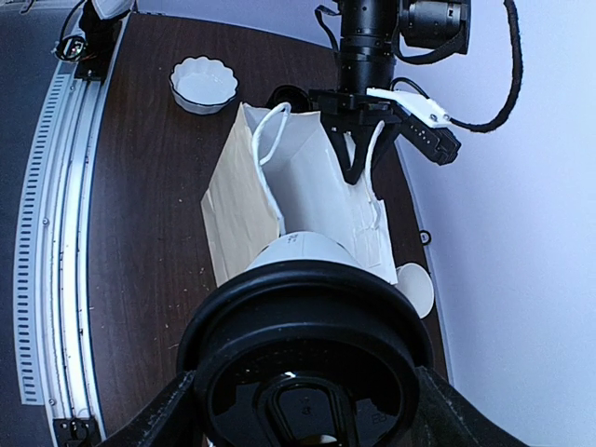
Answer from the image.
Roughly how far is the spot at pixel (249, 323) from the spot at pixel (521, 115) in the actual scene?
Close to 687 millimeters.

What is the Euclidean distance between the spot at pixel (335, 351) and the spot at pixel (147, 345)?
My estimate is 432 millimeters.

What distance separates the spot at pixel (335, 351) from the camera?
The depth is 77 millimeters.

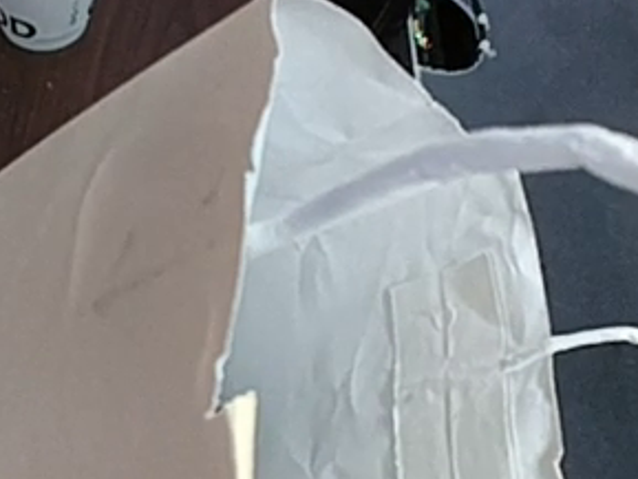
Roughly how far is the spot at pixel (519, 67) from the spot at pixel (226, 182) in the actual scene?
Close to 503 millimeters.

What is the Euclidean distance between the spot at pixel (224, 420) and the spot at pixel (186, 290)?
My estimate is 28 millimeters.

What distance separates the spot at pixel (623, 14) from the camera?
The depth is 674 millimeters.

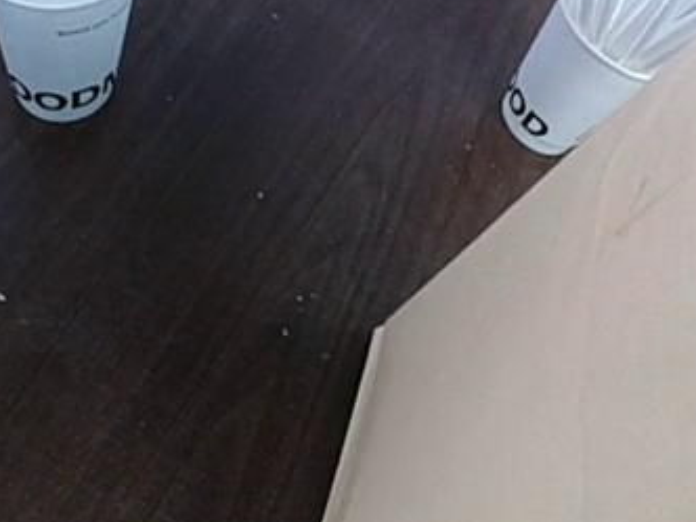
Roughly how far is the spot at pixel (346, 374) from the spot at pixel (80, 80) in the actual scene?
Close to 215 millimeters.

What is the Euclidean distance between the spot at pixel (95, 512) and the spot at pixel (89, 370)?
My estimate is 71 millimeters.

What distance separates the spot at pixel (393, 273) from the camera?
The depth is 410 millimeters.

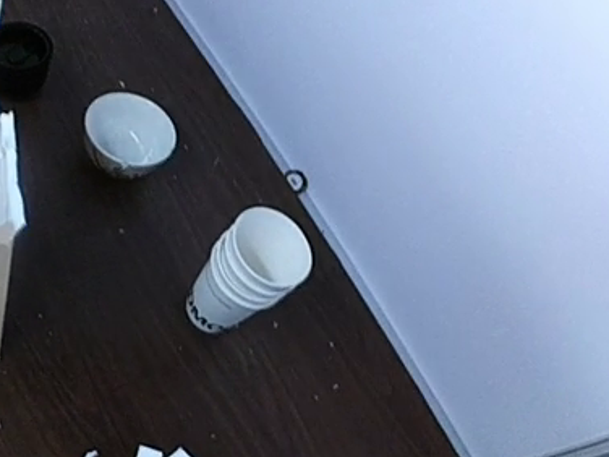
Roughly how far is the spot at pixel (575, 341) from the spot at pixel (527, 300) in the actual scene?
Close to 82 millimeters.

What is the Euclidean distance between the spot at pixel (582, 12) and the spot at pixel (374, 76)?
My estimate is 295 millimeters.

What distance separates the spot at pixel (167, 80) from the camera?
The depth is 812 millimeters.

